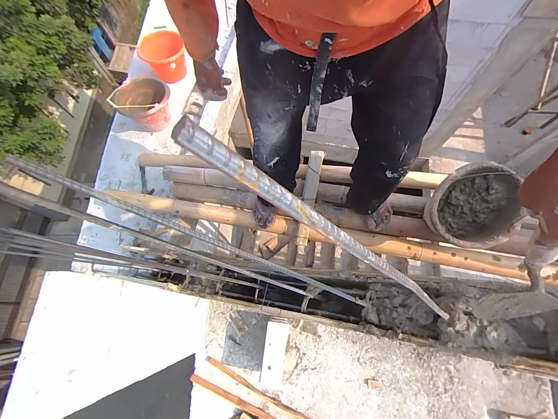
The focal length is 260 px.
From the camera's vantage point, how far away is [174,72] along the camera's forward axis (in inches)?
60.37

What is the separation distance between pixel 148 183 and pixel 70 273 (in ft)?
1.727

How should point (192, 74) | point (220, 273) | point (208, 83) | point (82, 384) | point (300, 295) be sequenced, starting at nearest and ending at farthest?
point (208, 83) → point (220, 273) → point (300, 295) → point (82, 384) → point (192, 74)

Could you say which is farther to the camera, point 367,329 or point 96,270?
point 96,270

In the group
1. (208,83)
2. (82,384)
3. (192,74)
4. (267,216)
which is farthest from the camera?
(192,74)

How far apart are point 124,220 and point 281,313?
93.1cm

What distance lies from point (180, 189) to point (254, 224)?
37.7cm

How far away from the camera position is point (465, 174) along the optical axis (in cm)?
83.2

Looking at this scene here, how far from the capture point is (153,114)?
1354 millimetres

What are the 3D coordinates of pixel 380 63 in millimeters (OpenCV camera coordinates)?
(189, -272, 477)

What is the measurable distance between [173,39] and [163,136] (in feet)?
2.196

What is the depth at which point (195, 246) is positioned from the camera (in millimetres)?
1324

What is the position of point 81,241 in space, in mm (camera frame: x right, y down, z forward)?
(-961, 154, 1242)

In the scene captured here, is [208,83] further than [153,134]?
No

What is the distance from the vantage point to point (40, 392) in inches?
39.42

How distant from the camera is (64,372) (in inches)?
43.10

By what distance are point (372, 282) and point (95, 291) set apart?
1.319 meters

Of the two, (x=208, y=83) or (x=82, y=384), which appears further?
(x=82, y=384)

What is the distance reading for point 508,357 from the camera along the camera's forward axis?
0.420m

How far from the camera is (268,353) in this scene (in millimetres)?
2392

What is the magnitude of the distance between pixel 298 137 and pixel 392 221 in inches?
20.45

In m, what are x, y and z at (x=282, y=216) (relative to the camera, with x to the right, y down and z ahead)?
(0.014, 0.028, 1.091)

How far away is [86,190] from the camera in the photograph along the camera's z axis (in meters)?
0.256
